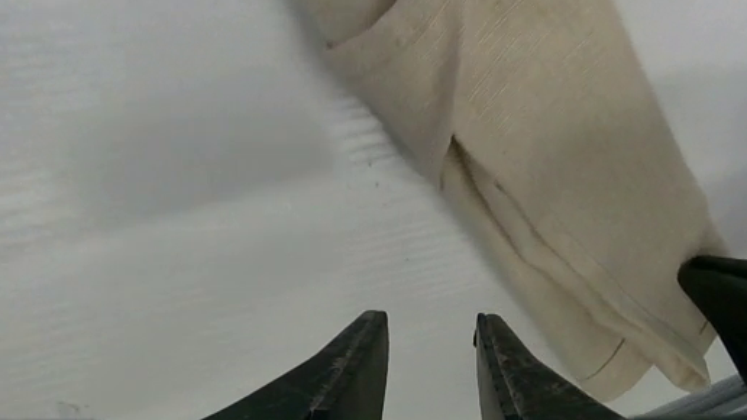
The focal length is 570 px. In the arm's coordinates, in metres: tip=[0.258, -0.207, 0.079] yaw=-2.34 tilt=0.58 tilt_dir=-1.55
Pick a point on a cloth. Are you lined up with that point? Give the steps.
Cloth: at (466, 19)
Going straight down, the gripper lands at: (353, 220)
Gap right in the image ≈ 0.041 m
Gap up in the image ≈ 0.068 m
Image right, in the arm's axes = (cos(yaw), sin(yaw)) = (cos(-2.34), sin(-2.34)) = (-0.696, -0.718)
Image up, in the arm's axes = (-sin(yaw), cos(yaw)) = (0.718, -0.696)
Move = gap right * image right + gap up * image up = 0.041 * (-0.696, -0.718) + 0.068 * (0.718, -0.696) = (0.020, -0.077) m
New position = tip + move = (0.258, -0.207) + (0.020, -0.077) = (0.278, -0.284) m
Length of the move = sqrt(0.020^2 + (-0.077)^2) = 0.080 m
Lined up (within 0.02 m)? 0.080 >= 0.02, so no
